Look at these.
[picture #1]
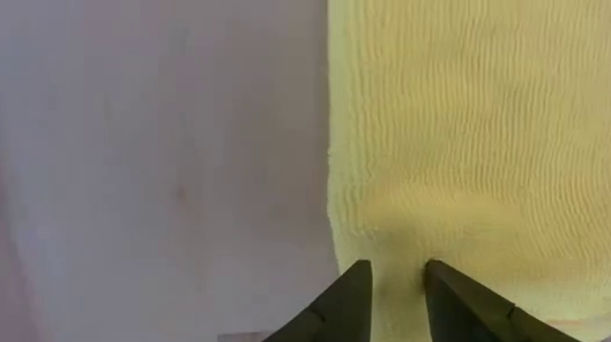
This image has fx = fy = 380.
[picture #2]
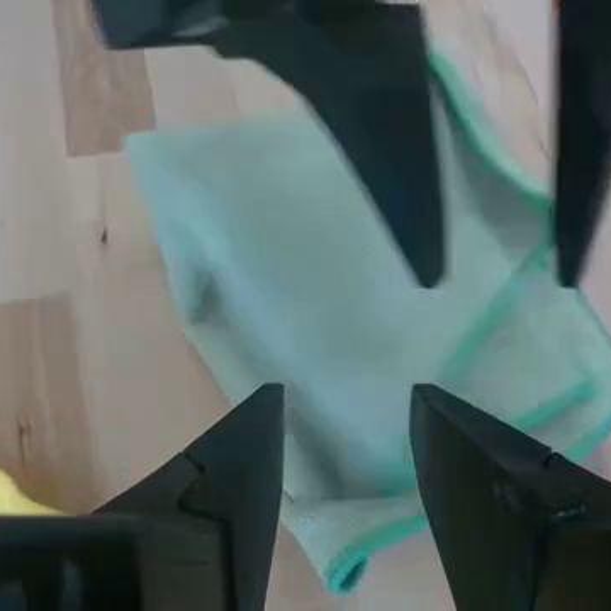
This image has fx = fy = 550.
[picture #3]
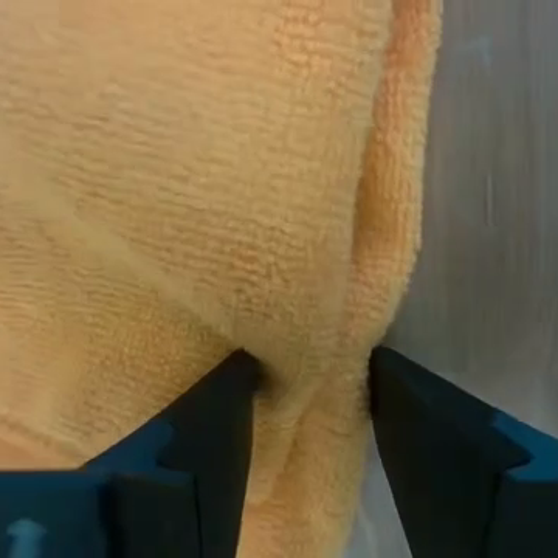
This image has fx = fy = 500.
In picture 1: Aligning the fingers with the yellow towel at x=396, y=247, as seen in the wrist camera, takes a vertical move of 0.3 centimeters up.
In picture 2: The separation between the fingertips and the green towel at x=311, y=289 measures 13.4 centimeters.
